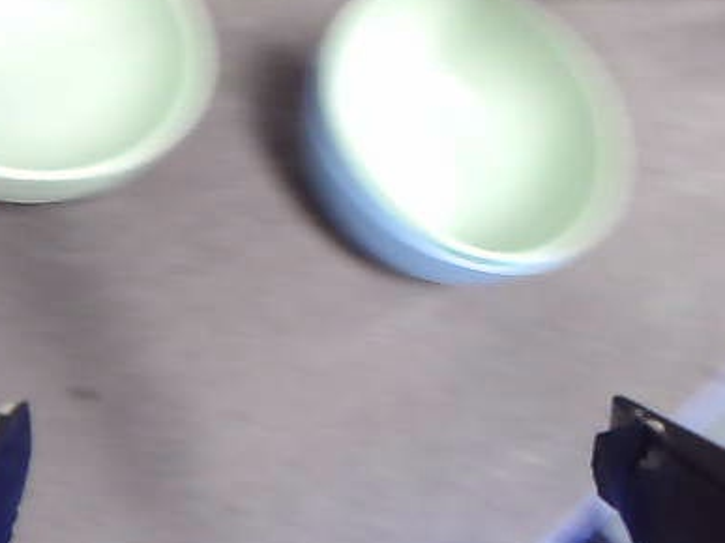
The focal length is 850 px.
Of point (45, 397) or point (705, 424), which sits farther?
point (705, 424)

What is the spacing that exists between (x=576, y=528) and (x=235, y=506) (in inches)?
6.16

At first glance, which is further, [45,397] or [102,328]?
[102,328]

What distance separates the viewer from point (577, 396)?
0.418 m

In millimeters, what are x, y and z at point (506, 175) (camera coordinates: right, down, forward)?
(72, -48, 429)

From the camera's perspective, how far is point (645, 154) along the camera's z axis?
20.64 inches

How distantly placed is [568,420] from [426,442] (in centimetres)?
7.9

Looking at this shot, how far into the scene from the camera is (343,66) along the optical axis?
38.0 centimetres

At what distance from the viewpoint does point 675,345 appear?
1.512ft

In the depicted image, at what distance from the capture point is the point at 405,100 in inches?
17.22

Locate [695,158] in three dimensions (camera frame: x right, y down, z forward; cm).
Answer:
(20.7, -7.1, 54.3)

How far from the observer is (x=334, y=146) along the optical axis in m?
0.354

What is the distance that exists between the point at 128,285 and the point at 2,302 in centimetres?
4.9

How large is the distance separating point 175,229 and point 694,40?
0.416 metres

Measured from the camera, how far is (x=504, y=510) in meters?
0.373

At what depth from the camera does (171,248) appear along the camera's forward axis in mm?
360

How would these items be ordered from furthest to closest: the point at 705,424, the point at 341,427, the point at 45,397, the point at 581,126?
the point at 705,424 → the point at 581,126 → the point at 341,427 → the point at 45,397

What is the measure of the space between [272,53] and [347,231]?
0.114 metres

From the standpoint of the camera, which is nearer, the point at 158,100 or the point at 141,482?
the point at 141,482

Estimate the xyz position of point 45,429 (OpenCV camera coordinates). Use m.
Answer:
(-0.115, 0.058, 0.306)

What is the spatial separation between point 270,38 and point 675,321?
26.4 centimetres

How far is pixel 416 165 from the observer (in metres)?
0.433

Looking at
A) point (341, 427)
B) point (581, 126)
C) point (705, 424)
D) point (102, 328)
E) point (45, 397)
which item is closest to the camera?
point (45, 397)
